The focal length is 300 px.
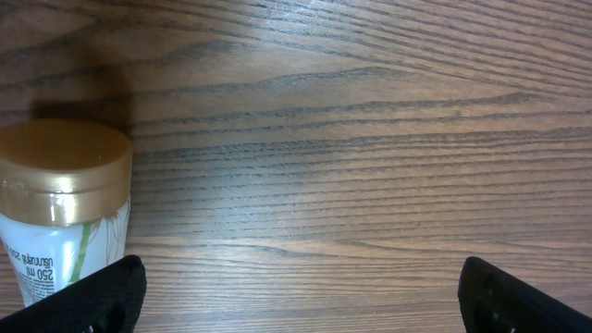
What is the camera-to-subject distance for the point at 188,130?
15.7 centimetres

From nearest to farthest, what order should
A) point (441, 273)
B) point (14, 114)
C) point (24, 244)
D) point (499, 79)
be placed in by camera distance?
point (24, 244) < point (14, 114) < point (499, 79) < point (441, 273)

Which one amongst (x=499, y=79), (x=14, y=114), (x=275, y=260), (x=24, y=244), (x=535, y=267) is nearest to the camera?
(x=24, y=244)

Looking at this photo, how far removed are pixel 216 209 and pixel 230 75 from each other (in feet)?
0.266

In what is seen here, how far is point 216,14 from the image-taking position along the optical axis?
0.441 ft

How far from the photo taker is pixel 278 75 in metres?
0.152

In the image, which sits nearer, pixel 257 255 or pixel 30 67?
pixel 30 67

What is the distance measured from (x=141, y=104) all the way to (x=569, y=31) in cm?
23.8

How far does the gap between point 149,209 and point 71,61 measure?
8.4cm

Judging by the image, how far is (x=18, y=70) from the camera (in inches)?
5.14

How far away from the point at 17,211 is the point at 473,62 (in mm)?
225

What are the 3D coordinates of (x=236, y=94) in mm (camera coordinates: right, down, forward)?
(-31, -37, 153)

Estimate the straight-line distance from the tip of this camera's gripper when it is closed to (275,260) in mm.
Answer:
122

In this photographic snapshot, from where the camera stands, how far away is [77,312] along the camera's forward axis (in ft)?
0.210

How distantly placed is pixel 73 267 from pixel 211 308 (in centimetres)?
12.2

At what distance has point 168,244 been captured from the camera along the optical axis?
0.620 ft

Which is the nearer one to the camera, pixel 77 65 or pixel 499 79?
pixel 77 65

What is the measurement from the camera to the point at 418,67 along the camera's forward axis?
16.4 cm

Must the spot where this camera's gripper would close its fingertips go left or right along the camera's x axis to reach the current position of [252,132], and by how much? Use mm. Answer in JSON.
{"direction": "left", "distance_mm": 24}

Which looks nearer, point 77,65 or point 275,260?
point 77,65

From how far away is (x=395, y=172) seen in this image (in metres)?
0.195

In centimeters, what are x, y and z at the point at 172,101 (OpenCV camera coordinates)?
(-6.2, -3.3, 14.9)

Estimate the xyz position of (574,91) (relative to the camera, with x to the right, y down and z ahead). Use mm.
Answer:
(179, -49, 191)

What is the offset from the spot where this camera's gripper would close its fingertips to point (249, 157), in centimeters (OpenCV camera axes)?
(-2.6, -3.9, 7.6)

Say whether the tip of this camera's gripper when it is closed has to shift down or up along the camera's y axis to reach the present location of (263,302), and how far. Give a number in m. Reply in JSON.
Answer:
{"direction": "down", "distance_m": 0.071}

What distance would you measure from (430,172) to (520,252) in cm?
14.4

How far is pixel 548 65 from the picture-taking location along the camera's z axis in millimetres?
179
